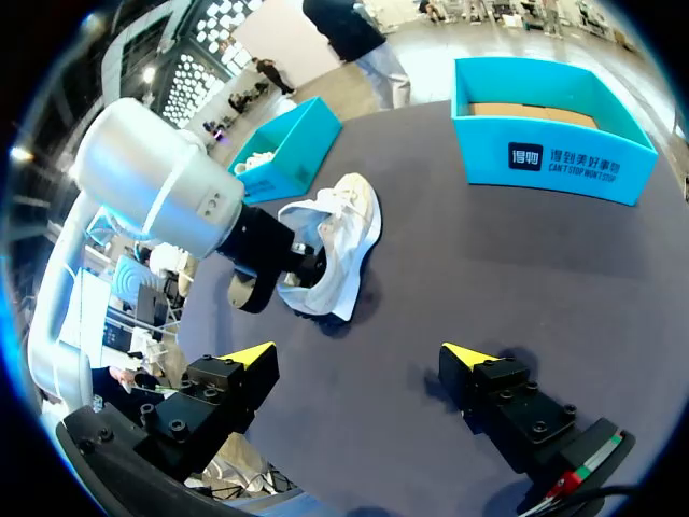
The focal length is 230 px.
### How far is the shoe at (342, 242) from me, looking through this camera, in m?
Looks like 0.342 m.

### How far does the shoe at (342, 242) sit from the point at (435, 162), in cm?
approx 26.0 cm

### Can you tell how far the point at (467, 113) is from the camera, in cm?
Depth: 35.0 cm.

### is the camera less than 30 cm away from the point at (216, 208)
Yep.

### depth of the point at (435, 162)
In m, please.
Maybe 0.410 m.

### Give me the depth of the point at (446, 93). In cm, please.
184.8 cm.

